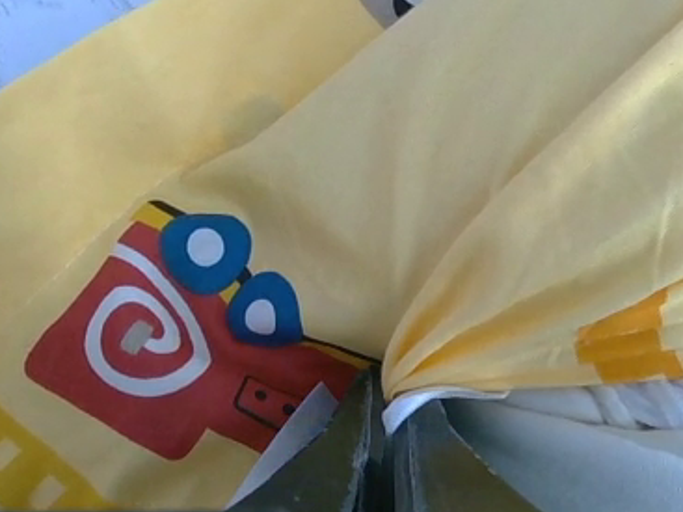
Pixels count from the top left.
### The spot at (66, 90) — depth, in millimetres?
177

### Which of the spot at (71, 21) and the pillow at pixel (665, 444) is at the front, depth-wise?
pillow at pixel (665, 444)

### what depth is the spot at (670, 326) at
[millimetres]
124

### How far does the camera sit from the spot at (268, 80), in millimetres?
184

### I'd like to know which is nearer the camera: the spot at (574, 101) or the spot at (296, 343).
spot at (574, 101)

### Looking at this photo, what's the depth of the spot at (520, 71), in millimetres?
138

